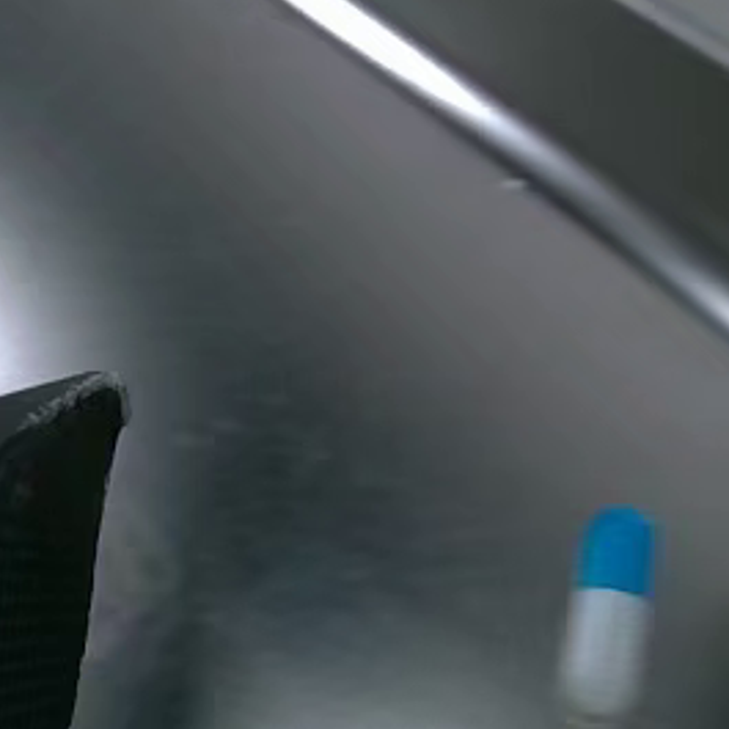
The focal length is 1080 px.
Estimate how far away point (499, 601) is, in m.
0.117
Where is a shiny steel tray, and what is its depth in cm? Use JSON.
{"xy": [34, 31], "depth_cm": 17.7}
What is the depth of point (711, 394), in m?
0.131
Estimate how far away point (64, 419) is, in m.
0.085
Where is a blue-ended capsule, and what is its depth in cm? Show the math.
Pixel: (614, 587)
Endpoints: (594, 721), (625, 506)
Apparent size = √((625 − 594)² + (721 − 506)²) = 217 px
Actual size ≈ 2.4 cm
Depth = focal length × actual size ÷ apparent size = 1080 × 2.4 ÷ 217 = 11.9 cm
